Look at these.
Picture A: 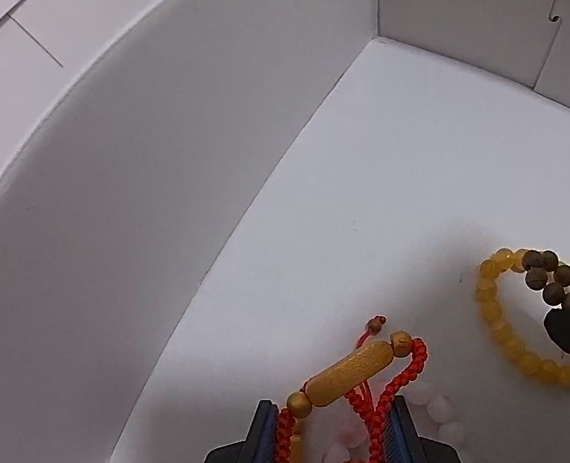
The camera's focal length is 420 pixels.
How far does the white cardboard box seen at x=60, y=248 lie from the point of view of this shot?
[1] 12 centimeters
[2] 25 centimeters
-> 1
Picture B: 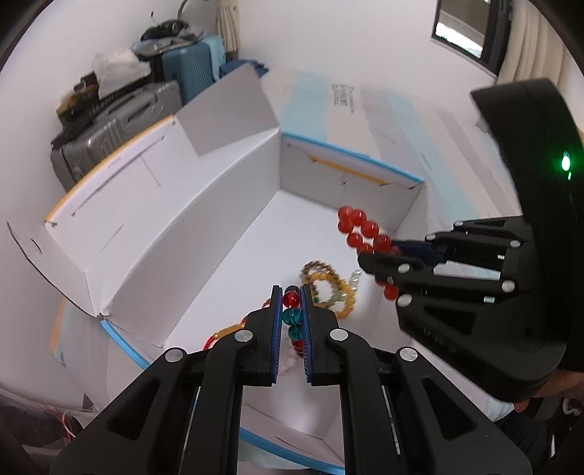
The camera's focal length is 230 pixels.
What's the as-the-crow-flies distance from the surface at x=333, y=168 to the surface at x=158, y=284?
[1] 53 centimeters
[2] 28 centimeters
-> 2
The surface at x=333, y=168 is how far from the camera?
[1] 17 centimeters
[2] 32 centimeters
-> 2
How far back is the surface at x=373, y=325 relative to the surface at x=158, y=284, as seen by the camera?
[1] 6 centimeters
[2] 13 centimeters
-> 1
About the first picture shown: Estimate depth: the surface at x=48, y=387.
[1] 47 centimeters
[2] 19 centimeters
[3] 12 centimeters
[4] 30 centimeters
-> 3
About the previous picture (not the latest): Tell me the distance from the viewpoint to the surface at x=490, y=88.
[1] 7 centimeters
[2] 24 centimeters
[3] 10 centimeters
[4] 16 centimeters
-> 2
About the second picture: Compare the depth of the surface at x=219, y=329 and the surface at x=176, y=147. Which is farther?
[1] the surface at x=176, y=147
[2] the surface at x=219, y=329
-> 1
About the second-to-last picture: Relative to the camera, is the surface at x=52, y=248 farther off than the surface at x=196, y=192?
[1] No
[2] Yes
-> 1
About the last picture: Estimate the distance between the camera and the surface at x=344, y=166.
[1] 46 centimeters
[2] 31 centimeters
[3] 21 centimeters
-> 2
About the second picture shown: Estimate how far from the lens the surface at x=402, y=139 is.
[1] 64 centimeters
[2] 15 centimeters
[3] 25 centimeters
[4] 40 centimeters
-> 1
